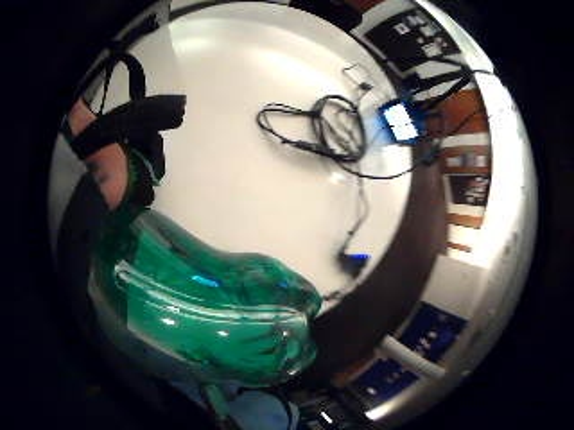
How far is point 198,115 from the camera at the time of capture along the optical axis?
155 mm

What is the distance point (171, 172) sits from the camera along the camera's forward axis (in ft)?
0.513

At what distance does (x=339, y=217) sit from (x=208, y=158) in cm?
26.3

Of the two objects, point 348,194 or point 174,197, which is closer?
point 174,197

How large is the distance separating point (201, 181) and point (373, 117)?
17.52 inches

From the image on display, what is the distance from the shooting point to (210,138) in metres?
0.170

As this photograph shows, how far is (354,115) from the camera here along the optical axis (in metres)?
0.266

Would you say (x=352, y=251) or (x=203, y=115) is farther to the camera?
(x=352, y=251)

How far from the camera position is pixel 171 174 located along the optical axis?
157 mm

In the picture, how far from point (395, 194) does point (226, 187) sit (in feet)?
1.448

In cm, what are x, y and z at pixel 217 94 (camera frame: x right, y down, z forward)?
(-11.9, -18.4, 15.8)

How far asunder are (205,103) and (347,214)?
0.338 m

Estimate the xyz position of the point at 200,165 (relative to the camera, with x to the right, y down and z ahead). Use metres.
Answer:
(-0.135, -0.061, 0.171)

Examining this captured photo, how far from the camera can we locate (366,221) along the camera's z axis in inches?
12.01

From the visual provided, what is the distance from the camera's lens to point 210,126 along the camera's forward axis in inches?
6.55

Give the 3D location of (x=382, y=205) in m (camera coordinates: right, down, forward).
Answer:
(0.249, -0.005, 0.324)

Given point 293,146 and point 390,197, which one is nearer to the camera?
point 293,146

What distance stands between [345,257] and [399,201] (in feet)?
0.866

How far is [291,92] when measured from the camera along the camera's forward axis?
0.209 metres

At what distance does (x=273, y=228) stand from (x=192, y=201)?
135mm

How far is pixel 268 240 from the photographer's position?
0.221 meters
